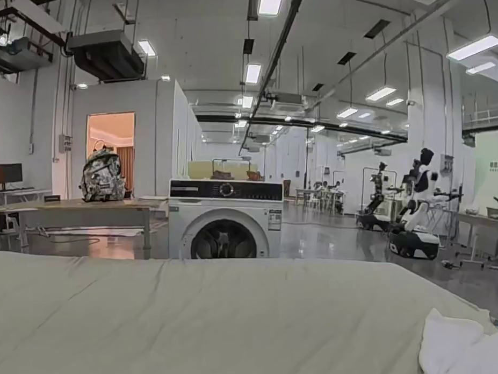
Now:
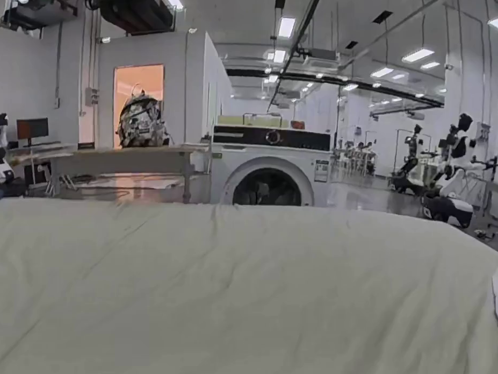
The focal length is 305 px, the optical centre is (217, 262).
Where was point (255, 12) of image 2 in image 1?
[224, 59]
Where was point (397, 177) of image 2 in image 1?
[365, 215]
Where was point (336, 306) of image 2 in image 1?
[247, 359]
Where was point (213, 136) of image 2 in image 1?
[170, 190]
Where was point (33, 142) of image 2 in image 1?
[7, 187]
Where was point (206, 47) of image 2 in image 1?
[176, 95]
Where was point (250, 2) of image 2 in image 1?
[218, 49]
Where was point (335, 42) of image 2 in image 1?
[301, 85]
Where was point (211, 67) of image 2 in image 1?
[181, 114]
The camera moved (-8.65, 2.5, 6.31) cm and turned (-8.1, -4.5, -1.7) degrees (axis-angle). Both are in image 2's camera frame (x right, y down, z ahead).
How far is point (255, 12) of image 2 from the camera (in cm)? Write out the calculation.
Match in image 1: (224, 59)
Lens distortion: too large to triangulate
Depth ≈ 585.6 cm
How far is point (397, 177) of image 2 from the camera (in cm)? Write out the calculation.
Match in image 1: (365, 215)
Lens distortion: too large to triangulate
Depth ≈ 565.3 cm
